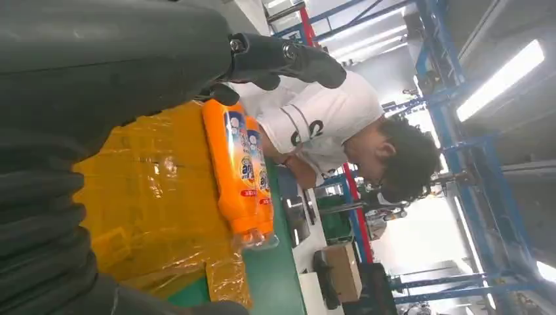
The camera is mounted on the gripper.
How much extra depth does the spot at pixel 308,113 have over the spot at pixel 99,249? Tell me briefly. About 0.524 m.
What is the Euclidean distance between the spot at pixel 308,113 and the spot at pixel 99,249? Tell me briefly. Approximately 0.626 m.
